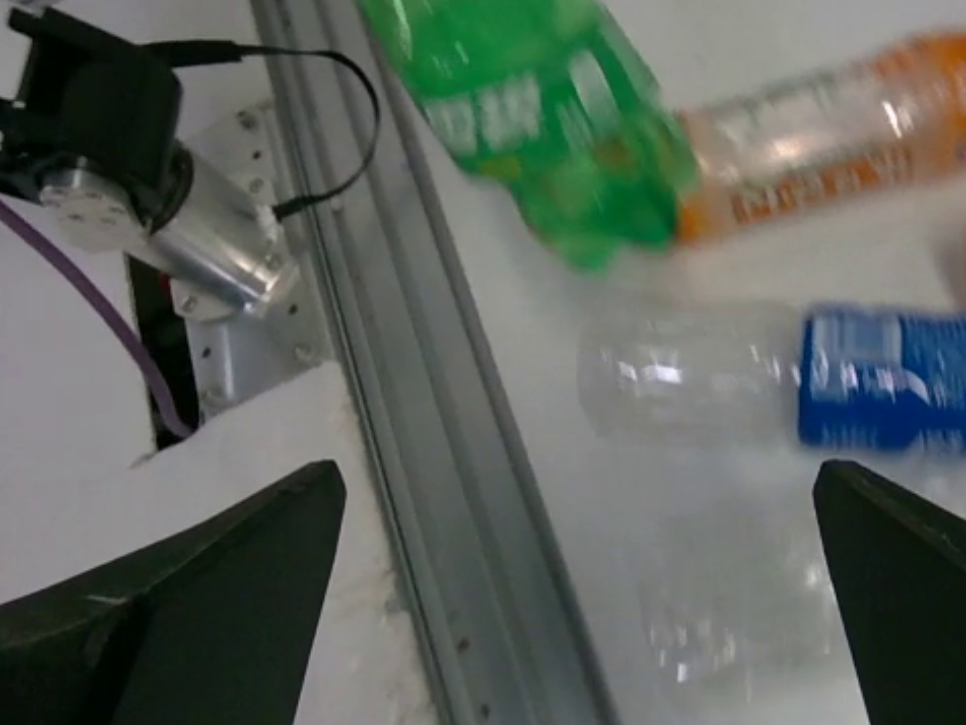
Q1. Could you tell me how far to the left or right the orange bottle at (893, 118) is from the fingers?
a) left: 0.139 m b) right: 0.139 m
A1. b

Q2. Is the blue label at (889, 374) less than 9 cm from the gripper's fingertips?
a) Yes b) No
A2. b

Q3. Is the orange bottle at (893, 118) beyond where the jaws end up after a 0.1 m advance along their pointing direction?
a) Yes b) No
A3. a

